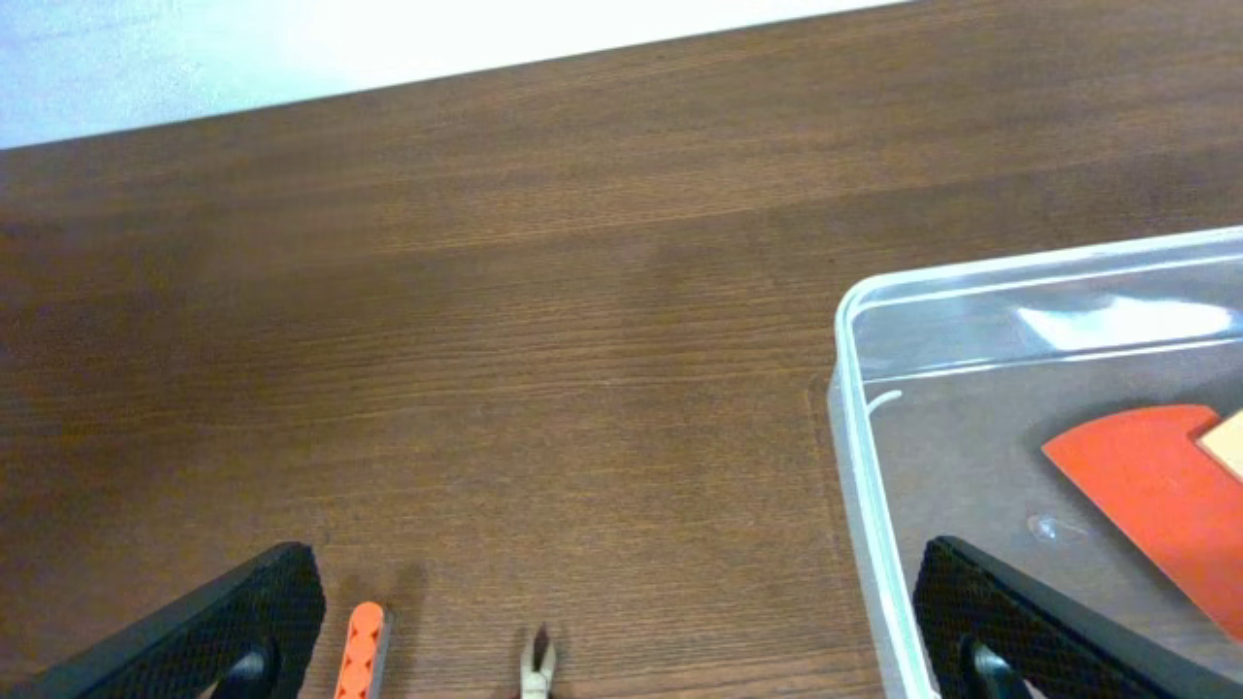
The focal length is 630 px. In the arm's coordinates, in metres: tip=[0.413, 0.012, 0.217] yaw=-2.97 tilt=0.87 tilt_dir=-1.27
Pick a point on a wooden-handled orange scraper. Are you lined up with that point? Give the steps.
Wooden-handled orange scraper: pixel (1133, 459)
Spot straight below the gripper: (693, 608)
Error right in the image ~ 0.207 m
Error up in the image ~ 0.064 m
Image right, in the arm's axes = (cos(yaw), sin(yaw)) = (cos(-2.97), sin(-2.97)) = (-0.985, -0.171)
Image up, in the arm's axes = (-sin(yaw), cos(yaw)) = (0.171, -0.985)
Move = error right * image right + error up * image up = 0.207 * (-0.985, -0.171) + 0.064 * (0.171, -0.985) = (-0.193, -0.098) m
Goal = tip + move = (0.413, 0.012) + (-0.193, -0.098) = (0.220, -0.086) m
Distance to move = sqrt((-0.193)**2 + (-0.098)**2) = 0.216 m
Lined up (within 0.02 m)? 0.216 >= 0.02, so no
